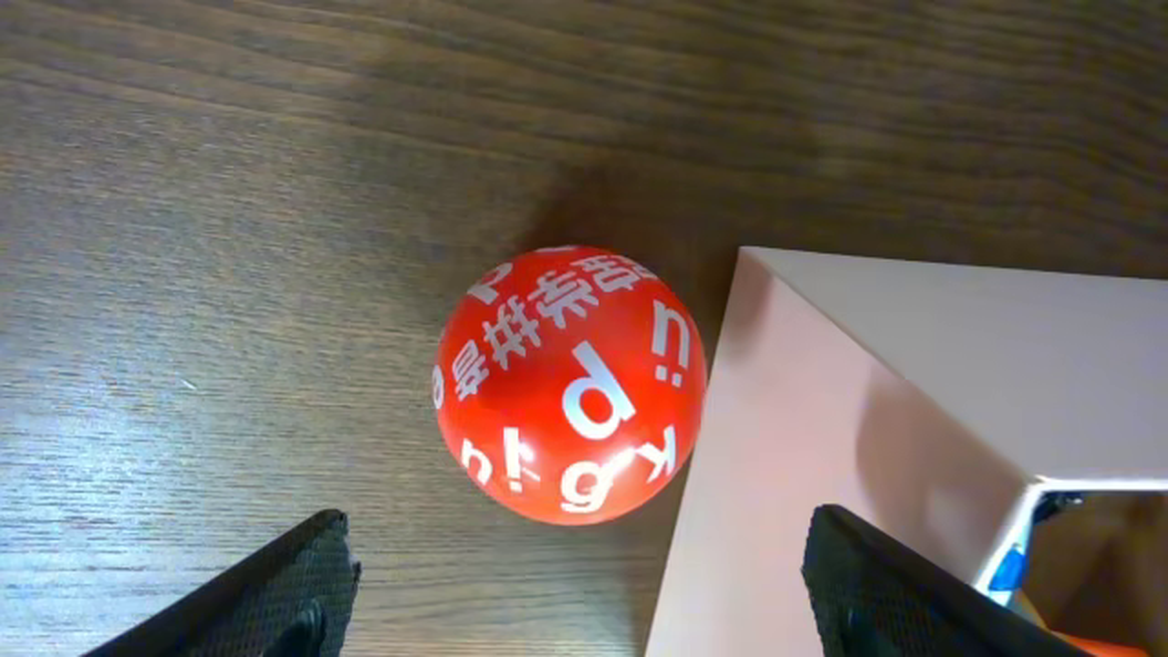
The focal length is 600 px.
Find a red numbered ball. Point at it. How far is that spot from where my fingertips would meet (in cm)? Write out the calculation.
Where the fingertips would meet: at (580, 540), depth ~ 9.5 cm
Red numbered ball: at (570, 367), depth ~ 11.1 cm
Forward = object depth - fingertip depth = 11.1 - 9.5 = 1.6 cm
Right of the fingertips ~ -0.2 cm
Down from the fingertips ~ -2.7 cm
Straight-line distance = sqrt(forward**2 + right**2 + down**2) = sqrt(1.6**2 + (-0.2)**2 + (-2.7)**2) = 3.1 cm
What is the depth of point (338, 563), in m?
0.09
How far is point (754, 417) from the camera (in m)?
0.15
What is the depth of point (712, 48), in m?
0.15
